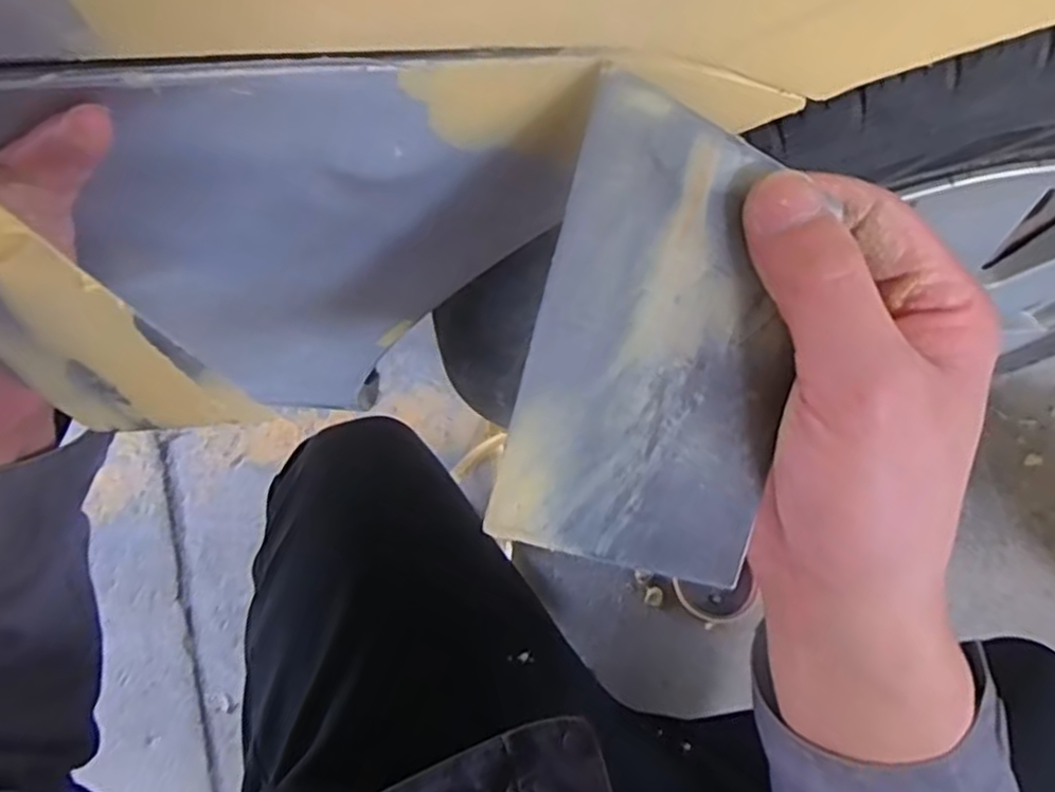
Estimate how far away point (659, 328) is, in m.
0.205
